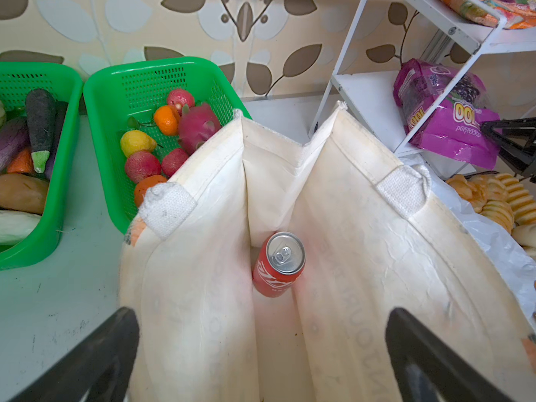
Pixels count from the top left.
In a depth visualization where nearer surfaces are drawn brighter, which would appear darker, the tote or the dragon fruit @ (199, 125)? the dragon fruit
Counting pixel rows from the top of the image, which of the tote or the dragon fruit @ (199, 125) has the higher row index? the tote
